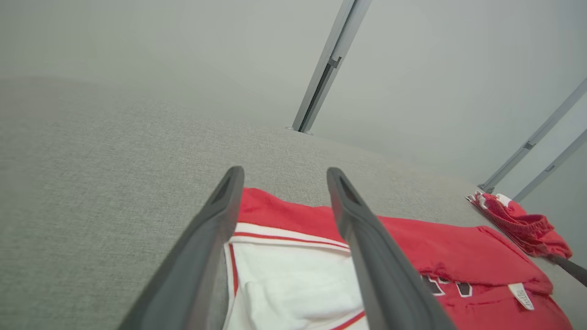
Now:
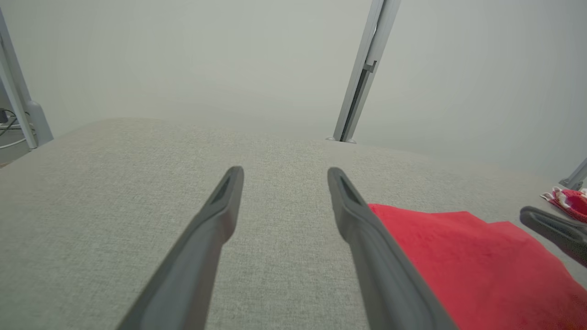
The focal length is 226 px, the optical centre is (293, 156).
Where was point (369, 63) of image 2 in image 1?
[334, 58]
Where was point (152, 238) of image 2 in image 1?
[84, 223]
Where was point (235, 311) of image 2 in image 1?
hidden
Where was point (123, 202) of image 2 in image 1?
[48, 179]
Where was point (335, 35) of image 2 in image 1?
[304, 24]
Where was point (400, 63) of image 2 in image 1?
[362, 63]
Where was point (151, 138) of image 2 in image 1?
[86, 105]
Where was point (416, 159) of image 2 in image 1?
[368, 156]
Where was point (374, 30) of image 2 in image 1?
[342, 25]
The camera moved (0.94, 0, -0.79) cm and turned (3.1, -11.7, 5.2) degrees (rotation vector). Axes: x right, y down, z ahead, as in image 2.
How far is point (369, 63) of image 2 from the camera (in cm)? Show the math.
Same point in image 1: (334, 58)
Lens distortion: small
Corrected for the turn = (334, 58) rotated by (-3.1, 11.7, -5.2) degrees = (374, 62)
Disparity in x = 374 - 369 = 5 px, too small to triangulate
Estimated depth ≈ 67.7 cm
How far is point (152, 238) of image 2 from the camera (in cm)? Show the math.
Same point in image 1: (84, 223)
Lens distortion: too large to triangulate
Estimated depth ≈ 20.6 cm
